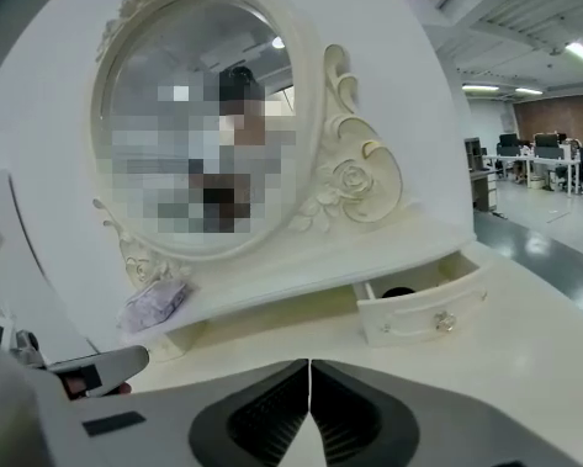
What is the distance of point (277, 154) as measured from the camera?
0.298m

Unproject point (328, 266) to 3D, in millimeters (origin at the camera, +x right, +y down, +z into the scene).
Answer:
(52, 47, 256)

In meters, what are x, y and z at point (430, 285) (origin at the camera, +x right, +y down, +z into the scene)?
(0.203, 0.070, 0.220)

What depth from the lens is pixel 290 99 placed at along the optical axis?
10.91 inches

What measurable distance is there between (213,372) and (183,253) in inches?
9.33

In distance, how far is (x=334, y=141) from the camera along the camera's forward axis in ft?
0.931

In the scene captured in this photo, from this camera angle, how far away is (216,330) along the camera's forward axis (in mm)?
372

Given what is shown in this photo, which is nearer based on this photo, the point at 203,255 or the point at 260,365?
the point at 260,365

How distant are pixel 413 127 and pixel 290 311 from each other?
16.35 inches

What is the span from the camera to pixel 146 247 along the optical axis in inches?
14.82

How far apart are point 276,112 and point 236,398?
35.2 cm

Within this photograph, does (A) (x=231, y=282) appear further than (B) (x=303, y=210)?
Yes

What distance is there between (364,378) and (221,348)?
33.5cm

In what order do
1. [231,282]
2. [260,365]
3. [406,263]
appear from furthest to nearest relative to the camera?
[231,282] > [260,365] > [406,263]

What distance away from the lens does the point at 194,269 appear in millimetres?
384

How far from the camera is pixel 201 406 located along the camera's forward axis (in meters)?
0.049

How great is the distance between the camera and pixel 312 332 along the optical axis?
263 millimetres

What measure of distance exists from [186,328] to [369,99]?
1.884 feet

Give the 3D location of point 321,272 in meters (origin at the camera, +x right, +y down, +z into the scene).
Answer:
(0.040, 0.053, 0.245)

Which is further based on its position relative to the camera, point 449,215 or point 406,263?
point 449,215

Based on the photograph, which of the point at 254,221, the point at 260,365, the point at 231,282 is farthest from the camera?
the point at 231,282

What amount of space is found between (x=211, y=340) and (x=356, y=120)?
49.4 centimetres

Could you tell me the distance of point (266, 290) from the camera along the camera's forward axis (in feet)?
0.853
